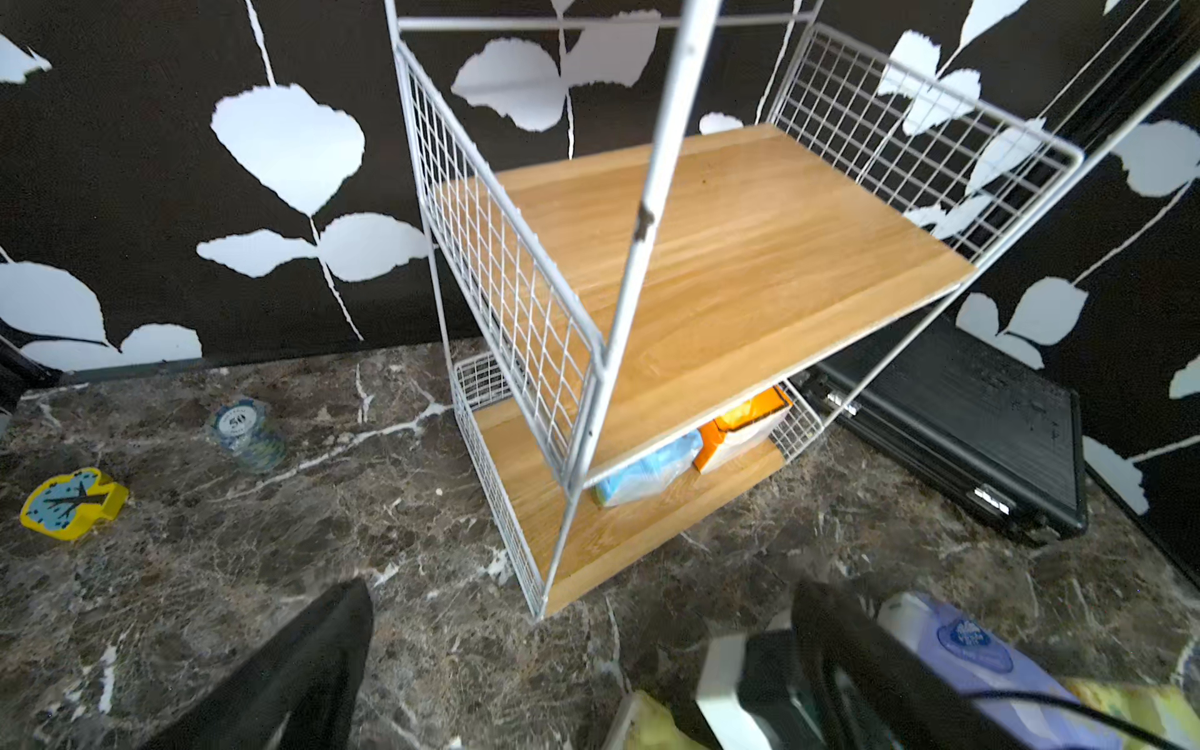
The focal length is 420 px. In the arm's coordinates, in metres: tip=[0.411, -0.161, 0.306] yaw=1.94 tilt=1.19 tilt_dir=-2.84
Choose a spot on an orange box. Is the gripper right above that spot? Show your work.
Orange box: at (747, 423)
Spot straight below the gripper: (530, 708)
Offset right in the image ≈ 0.173 m
Offset up in the image ≈ 0.184 m
Image right, in the arm's axes = (cos(yaw), sin(yaw)) = (cos(1.94), sin(1.94)) = (-0.361, 0.933)
Image up, in the arm's axes = (-sin(yaw), cos(yaw)) = (-0.933, -0.361)
Move = offset right × image right + offset up × image up = 0.173 × (-0.361, 0.933) + 0.184 × (-0.933, -0.361) = (-0.234, 0.095) m
Target = tip + move = (0.411, -0.161) + (-0.234, 0.095) = (0.177, -0.066) m
Length of the move = √((-0.234)² + 0.095²) = 0.253 m
Lined up (within 0.02 m)? 0.253 ≥ 0.02, so no
